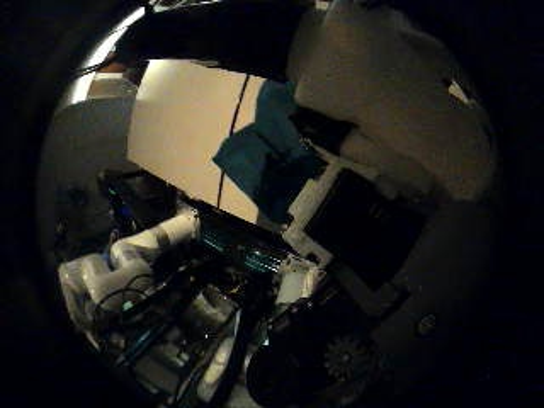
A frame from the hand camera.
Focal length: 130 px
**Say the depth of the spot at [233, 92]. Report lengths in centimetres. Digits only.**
24.6

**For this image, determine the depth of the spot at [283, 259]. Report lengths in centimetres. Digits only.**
38.6

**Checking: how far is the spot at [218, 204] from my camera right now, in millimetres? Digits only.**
347

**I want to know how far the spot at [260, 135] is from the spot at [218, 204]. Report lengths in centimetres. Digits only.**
21.8

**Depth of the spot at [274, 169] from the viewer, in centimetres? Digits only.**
25.7

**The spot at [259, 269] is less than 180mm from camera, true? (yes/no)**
no

